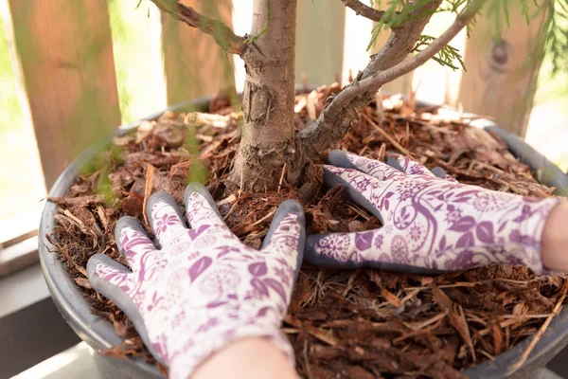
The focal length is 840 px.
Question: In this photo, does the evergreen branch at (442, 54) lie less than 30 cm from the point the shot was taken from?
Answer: No.

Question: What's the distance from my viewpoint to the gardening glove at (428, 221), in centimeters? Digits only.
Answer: 69.7

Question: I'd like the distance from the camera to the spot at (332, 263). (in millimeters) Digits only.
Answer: 726

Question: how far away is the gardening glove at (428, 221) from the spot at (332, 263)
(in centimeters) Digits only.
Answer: 9.1

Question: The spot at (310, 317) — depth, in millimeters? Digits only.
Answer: 686

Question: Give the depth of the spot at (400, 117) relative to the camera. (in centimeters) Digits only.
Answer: 101.5

